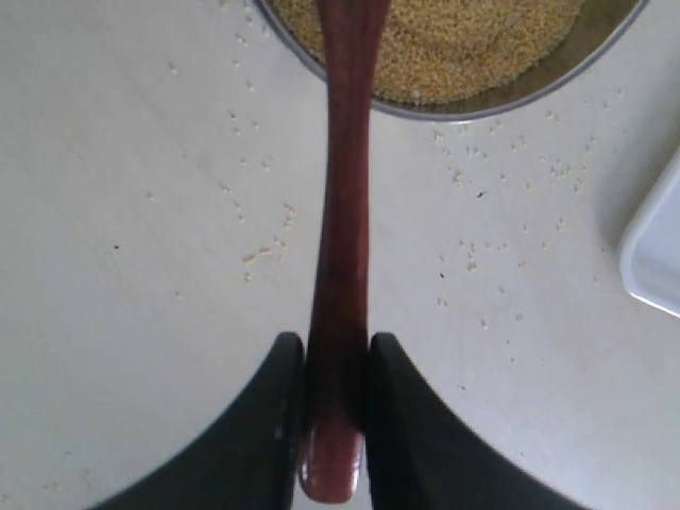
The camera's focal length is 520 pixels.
1. In the gripper's own coordinates, how far up or down is the slim reddish-brown wooden spoon near <332, 446> from its approach axis?
Shift 0.5cm down to line up.
